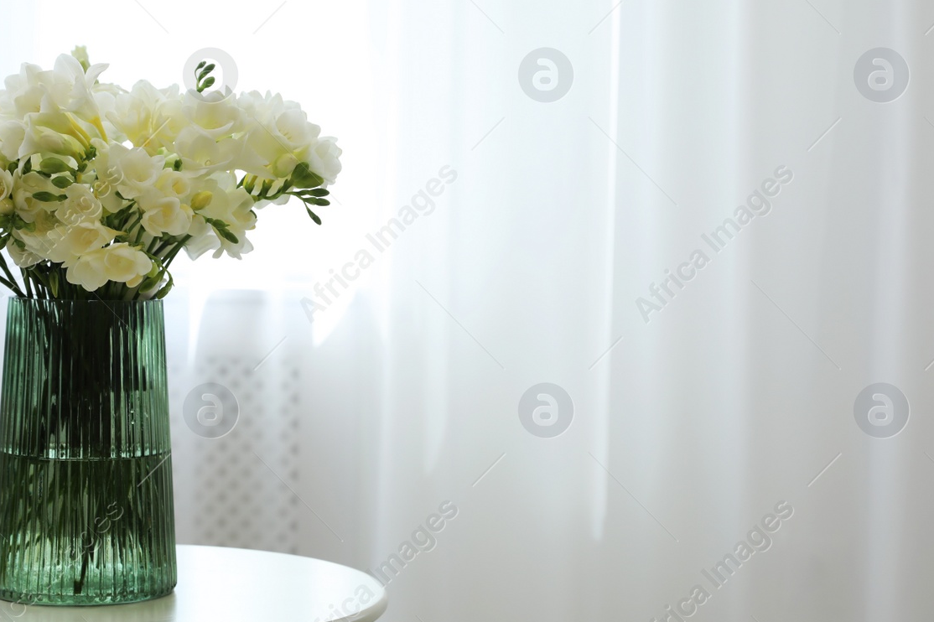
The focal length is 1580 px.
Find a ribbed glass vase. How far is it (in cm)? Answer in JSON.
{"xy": [84, 456], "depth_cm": 110.5}
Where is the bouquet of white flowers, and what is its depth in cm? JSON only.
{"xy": [70, 181], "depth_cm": 105.1}
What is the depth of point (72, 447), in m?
1.105
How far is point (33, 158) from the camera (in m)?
1.046
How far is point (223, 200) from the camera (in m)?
1.091
